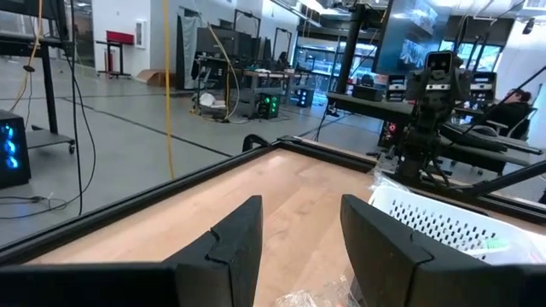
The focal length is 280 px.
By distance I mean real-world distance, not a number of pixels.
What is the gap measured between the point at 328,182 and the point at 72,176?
7.406ft

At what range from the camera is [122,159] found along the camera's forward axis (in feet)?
8.299

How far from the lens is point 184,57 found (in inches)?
227.46

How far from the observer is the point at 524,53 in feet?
13.956

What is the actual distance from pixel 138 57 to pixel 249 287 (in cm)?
727.5

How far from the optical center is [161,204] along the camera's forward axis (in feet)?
1.430

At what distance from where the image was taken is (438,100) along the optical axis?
20.85 inches

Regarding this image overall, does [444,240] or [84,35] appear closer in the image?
[444,240]

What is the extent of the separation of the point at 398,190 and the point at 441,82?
10.08 inches

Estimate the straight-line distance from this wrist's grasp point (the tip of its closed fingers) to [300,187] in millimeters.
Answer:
478

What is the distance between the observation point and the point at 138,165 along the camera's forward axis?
248.3cm

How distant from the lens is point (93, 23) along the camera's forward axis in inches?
238.70

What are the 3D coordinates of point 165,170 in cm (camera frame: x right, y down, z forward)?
(-97.9, 13.2, 245.3)

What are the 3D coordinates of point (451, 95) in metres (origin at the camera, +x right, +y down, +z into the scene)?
(0.322, -0.111, 0.499)

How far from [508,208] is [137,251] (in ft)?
2.449

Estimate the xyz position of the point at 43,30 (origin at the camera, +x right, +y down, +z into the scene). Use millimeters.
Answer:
(-1790, -975, 2117)

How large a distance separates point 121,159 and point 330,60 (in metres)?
4.480

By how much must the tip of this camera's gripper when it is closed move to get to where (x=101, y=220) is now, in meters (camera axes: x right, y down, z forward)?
(-0.236, 0.064, 0.246)

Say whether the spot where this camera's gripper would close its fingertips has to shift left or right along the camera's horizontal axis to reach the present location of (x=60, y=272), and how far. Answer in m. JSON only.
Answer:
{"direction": "left", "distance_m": 0.038}

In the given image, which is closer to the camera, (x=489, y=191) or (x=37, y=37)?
(x=489, y=191)

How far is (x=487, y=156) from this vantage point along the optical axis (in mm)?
938

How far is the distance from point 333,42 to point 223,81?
2457 millimetres

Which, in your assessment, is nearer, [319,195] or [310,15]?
[319,195]

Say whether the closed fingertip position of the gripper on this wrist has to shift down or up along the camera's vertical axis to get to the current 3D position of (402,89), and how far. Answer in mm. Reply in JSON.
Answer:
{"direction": "up", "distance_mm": 157}

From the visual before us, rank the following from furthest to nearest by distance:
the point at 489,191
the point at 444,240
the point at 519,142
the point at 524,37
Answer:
the point at 524,37
the point at 519,142
the point at 489,191
the point at 444,240

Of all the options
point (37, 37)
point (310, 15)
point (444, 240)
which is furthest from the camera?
point (310, 15)

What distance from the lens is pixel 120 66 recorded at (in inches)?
247.56
